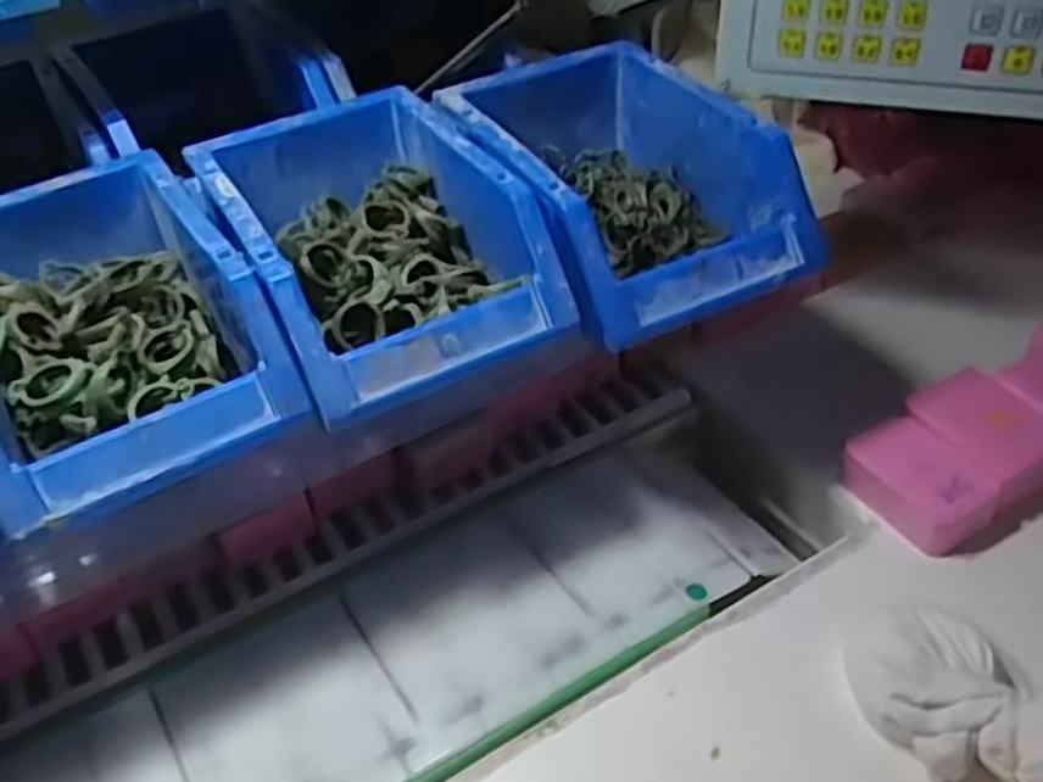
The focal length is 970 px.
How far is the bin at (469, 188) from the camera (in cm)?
46.7
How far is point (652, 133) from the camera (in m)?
0.461
